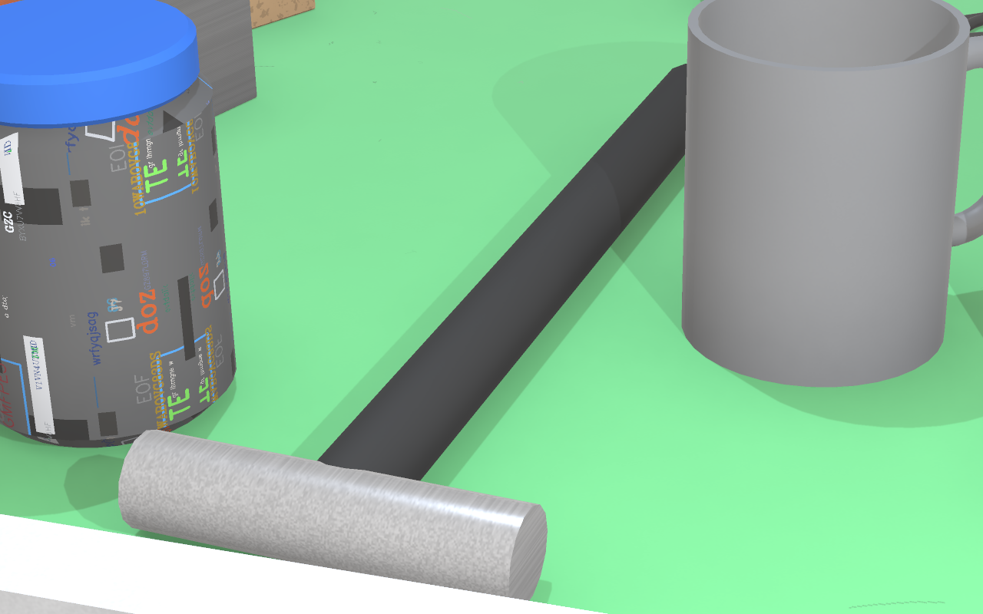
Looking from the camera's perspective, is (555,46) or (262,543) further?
(555,46)

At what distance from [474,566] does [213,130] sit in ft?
0.510

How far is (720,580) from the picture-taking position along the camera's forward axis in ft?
1.780

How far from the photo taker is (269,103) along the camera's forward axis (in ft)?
2.778

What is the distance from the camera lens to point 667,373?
641 mm

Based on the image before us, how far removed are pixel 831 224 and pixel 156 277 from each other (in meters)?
0.191

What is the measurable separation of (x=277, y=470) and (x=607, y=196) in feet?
0.655

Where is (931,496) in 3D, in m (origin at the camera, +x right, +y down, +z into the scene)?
(0.119, 0.051, 0.576)

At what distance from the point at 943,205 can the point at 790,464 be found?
9.4 centimetres

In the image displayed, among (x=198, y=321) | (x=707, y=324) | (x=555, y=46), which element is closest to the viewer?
(x=198, y=321)

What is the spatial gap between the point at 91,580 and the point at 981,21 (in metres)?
0.653

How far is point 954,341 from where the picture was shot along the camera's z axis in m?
0.656

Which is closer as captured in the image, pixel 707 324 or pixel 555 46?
pixel 707 324

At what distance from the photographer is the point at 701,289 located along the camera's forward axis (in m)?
0.642

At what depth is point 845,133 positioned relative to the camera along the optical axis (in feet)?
1.950

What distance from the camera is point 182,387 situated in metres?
0.606

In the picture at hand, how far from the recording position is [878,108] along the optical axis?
0.592 m

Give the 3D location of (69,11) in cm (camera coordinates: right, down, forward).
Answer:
(-12.0, -8.4, 60.2)

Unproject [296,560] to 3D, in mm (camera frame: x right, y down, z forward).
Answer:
(-50, 65, 546)

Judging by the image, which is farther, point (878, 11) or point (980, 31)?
point (980, 31)

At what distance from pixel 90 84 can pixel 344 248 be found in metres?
0.180

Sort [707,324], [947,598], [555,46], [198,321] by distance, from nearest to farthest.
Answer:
[947,598], [198,321], [707,324], [555,46]

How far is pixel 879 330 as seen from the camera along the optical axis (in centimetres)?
62.5
